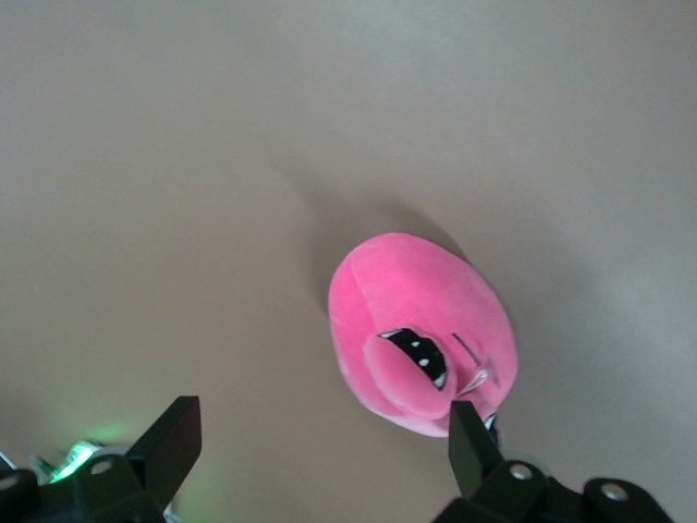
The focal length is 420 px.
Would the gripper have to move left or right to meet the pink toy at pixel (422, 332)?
right
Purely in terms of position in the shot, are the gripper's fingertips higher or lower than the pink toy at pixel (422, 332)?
lower
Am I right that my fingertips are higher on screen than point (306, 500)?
yes
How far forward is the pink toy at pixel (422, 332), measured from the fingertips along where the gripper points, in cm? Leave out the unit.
14.3
